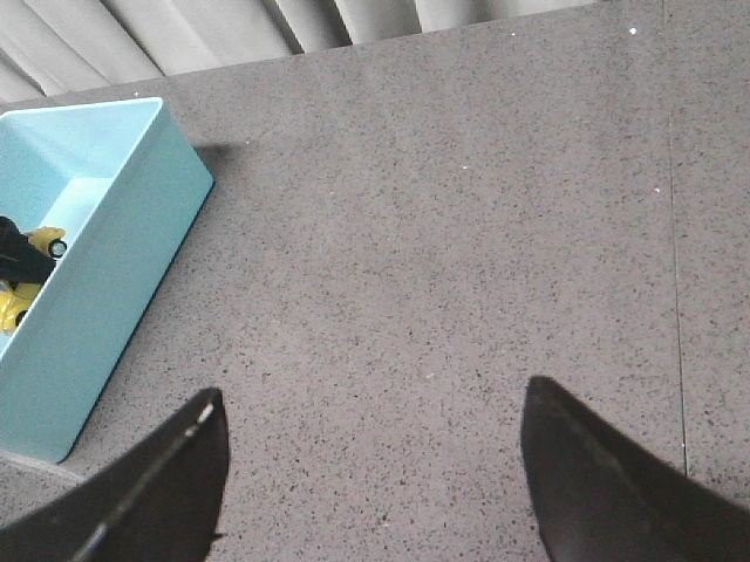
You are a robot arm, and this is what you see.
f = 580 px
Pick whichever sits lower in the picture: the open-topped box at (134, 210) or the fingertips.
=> The fingertips
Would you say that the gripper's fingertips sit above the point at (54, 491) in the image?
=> Yes
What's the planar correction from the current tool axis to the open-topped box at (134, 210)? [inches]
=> Left 8.3 inches, down 2.3 inches
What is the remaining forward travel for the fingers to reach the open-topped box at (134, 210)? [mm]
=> Approx. 386 millimetres
